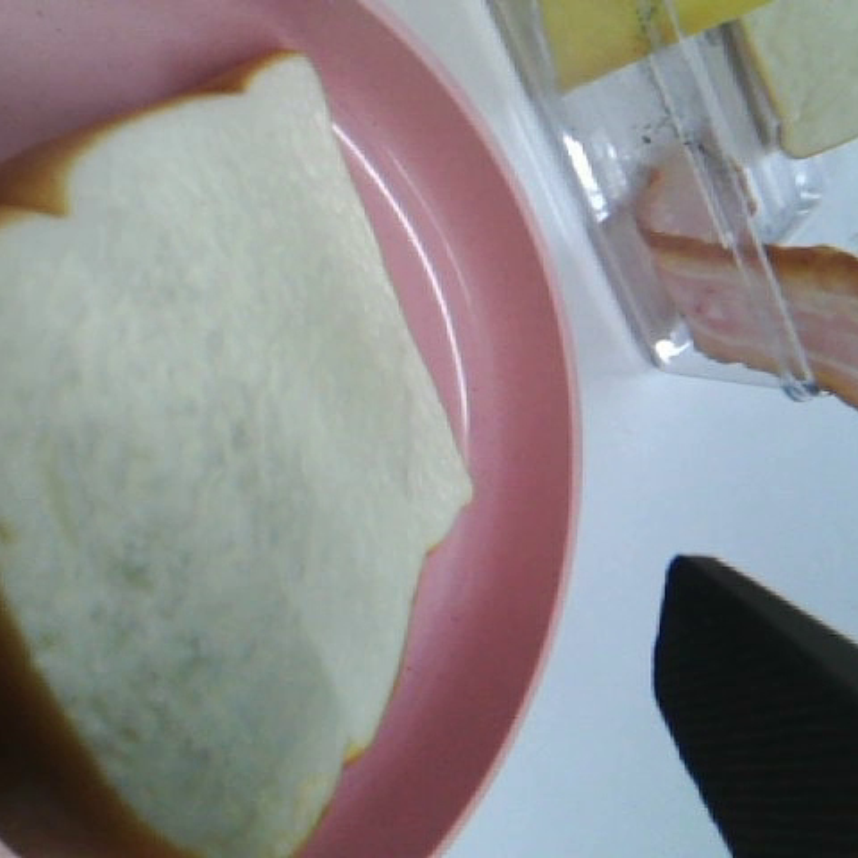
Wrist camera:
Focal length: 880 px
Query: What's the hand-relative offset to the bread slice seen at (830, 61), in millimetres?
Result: right: 156; up: 70; forward: 188
